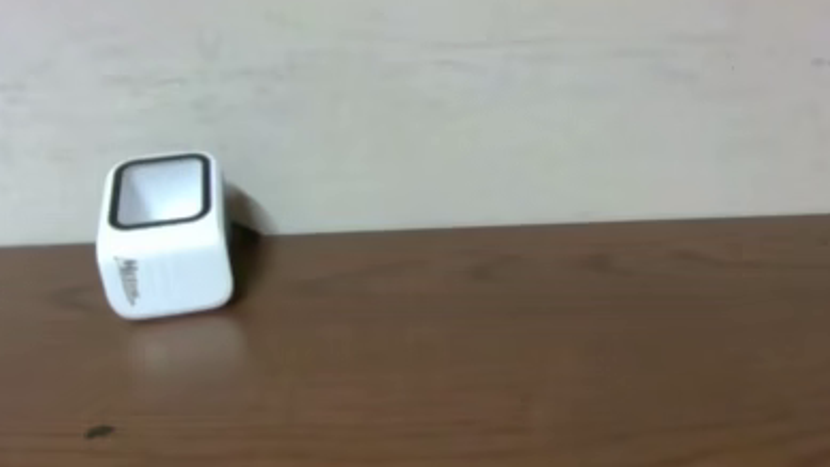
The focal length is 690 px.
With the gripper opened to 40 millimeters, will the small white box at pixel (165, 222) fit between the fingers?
No
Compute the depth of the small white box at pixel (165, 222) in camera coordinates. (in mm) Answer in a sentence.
Measured from the camera, the small white box at pixel (165, 222) is 480 millimeters away.
